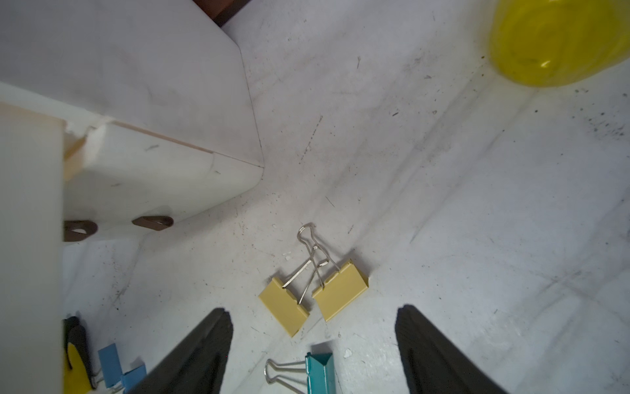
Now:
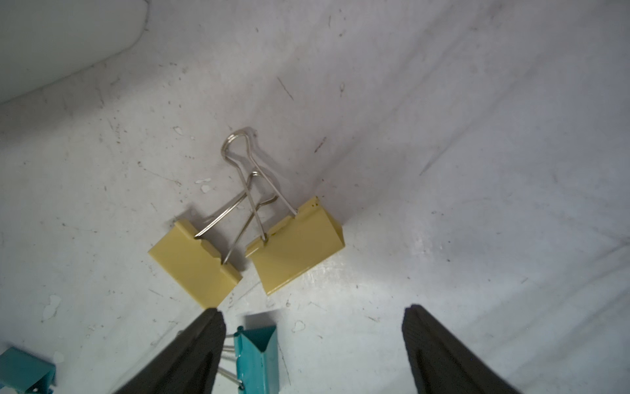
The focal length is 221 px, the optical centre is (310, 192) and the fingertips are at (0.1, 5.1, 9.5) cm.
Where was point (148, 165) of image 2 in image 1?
[257, 246]
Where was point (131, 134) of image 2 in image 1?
[249, 229]
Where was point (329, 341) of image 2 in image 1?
[370, 365]
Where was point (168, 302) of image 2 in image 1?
[262, 336]
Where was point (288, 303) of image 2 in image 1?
[339, 334]
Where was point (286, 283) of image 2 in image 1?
[336, 314]
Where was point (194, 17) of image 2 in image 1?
[284, 172]
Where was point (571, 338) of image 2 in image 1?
[547, 358]
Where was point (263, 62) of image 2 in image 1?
[318, 189]
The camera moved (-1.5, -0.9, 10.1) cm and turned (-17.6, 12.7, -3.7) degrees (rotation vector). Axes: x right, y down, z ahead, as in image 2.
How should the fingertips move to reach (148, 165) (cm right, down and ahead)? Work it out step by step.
Match in image 1: (257, 246)
Lens distortion: small
Without the rotation = (257, 246) rotated by (17.6, -12.7, 3.7) degrees = (202, 173)
Shift in x = 202 - 148 = 54 px
Pixels from centre = 202 - 310 = -108 px
Depth = (focal length * move right - pixels from centre * move ahead) / shift = (221 * (-1.5) - (-108) * 10.1) / 54 = (-331.5 - (-1090.8)) / 54 = 759.3 / 54 = 14.1 cm
Right of the camera = (x - centre x) * depth / focal length = (148 - 310) * 14.1 / 221 = -10.3 cm
Down from the camera = (y - centre y) * depth / focal length = (165 - 192) * 14.1 / 221 = -1.7 cm
Offset = (right, down, depth) - fingertips = (-10.3, -1.7, 14.1) - (0.1, 5.1, 9.5) = (-10.4, -6.8, 4.6) cm
Between the fingers? no
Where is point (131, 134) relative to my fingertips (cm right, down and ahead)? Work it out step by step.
Match in image 1: (249, 229)
Lens distortion: small
Without the rotation = (249, 229) rotated by (17.6, -12.7, 3.7) degrees = (191, 154)
Shift in x = 191 - 131 = 60 px
Pixels from centre = 191 - 310 = -119 px
Depth = (focal length * move right - pixels from centre * move ahead) / shift = (221 * (-1.5) - (-119) * 10.1) / 60 = (-331.5 - (-1201.9)) / 60 = 870.4 / 60 = 14.5 cm
Right of the camera ~ -11.8 cm
Down from the camera ~ -3.6 cm
Offset = (right, down, depth) - fingertips = (-11.8, -3.6, 14.5) - (0.1, 5.1, 9.5) = (-11.9, -8.7, 5.0) cm
Between the fingers? no
